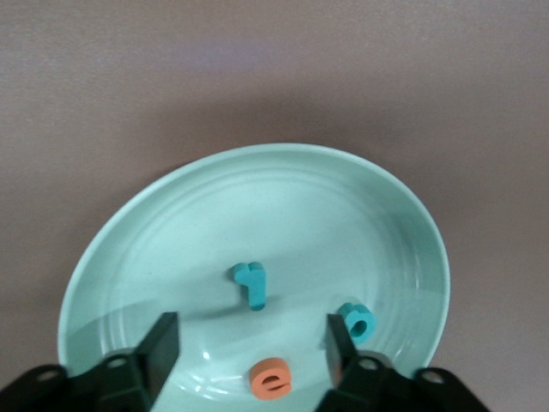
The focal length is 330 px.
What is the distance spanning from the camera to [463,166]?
0.636ft

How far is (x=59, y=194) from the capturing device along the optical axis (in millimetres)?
153

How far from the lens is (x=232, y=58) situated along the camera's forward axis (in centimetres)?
15.1

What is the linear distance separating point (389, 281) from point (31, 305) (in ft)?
0.633

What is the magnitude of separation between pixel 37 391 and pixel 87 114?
0.353 feet

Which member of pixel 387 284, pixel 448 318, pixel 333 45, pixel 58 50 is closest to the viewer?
pixel 58 50

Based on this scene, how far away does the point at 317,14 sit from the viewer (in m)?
0.153

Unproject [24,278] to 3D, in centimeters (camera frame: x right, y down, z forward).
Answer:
(-12.3, 3.5, 16.1)

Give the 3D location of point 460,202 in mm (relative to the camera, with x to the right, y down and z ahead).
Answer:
(112, -3, 201)

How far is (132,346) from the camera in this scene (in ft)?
0.565

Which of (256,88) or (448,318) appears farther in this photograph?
(448,318)

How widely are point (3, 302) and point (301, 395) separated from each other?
17.5 centimetres

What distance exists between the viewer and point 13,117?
0.140 meters

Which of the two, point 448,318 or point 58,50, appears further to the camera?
point 448,318

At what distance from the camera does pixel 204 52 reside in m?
0.148

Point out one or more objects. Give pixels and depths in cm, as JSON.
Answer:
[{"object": "green plate", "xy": [300, 215], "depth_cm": 17.4}]

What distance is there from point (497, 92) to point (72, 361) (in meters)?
0.257

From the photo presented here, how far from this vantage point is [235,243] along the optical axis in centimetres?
17.1
